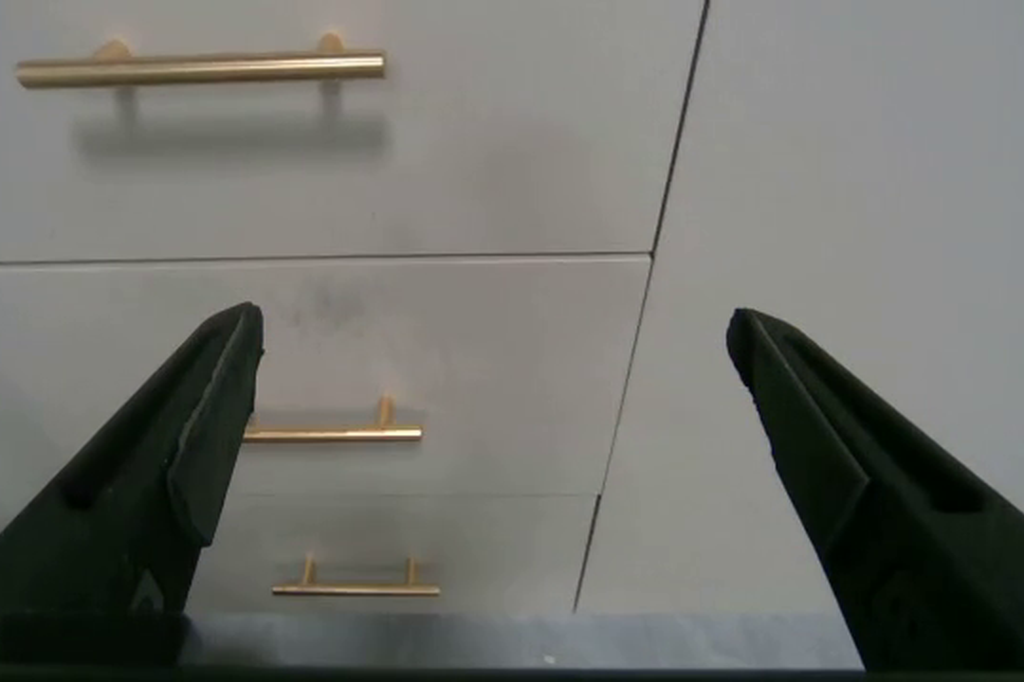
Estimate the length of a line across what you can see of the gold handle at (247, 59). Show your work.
Real size ~ 13.9 cm
Endpoints: (17, 66), (383, 55)
Size in pixels = sqrt((383 - 17)**2 + (66 - 55)**2) = 366 px
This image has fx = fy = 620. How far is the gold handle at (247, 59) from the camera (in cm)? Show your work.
Distance from the camera = focal length * real size / size in pixels = 620 * 13.9 / 366 = 23.5 cm
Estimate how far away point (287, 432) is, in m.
0.403
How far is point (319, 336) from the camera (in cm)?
35.9
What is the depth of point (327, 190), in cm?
28.9
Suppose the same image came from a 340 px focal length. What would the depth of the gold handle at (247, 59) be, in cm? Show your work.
Distance from the camera = focal length * real size / size in pixels = 340 * 13.9 / 366 = 12.9 cm
